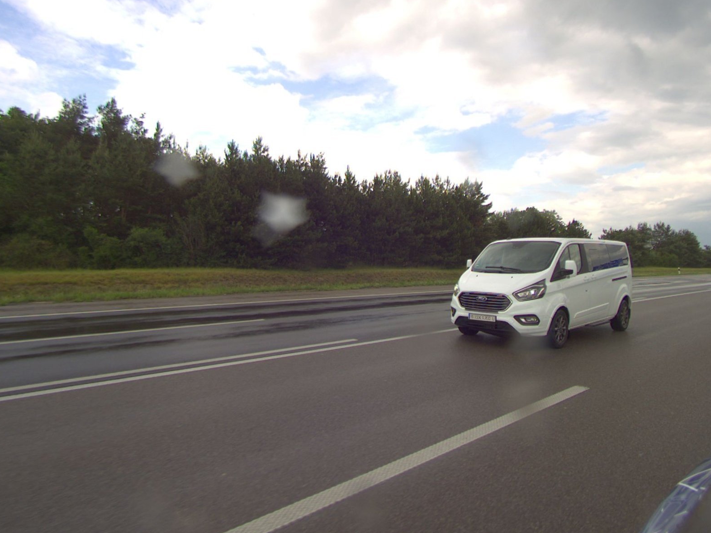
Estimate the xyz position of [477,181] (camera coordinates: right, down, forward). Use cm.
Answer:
(1272, -861, 4754)

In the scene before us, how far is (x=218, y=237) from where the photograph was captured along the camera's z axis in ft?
88.0

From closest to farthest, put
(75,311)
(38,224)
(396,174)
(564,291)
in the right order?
1. (564,291)
2. (75,311)
3. (38,224)
4. (396,174)

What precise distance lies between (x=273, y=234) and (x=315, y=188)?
5819 mm

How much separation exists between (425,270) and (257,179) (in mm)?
15243

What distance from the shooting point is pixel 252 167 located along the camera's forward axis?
32.1 meters

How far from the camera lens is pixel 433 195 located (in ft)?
136

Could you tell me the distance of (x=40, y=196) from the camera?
2488cm

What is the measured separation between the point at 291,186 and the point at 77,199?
1293cm

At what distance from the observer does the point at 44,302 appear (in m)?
13.8

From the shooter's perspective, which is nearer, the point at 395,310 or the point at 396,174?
the point at 395,310

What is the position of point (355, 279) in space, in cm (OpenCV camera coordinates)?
(-4, 81, 2941)

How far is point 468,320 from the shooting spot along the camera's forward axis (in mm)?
8717

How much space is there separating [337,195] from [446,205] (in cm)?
1243

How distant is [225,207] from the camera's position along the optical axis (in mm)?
26096

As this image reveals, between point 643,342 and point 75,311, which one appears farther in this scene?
point 75,311

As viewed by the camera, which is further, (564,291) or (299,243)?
(299,243)

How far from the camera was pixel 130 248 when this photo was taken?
987 inches

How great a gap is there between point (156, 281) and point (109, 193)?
28.3 feet

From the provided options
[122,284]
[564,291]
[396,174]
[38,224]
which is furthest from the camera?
[396,174]

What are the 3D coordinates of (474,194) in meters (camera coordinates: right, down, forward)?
(12.64, -7.42, 48.44)

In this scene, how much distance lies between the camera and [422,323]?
10595 mm

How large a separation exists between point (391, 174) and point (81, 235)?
27.9 meters
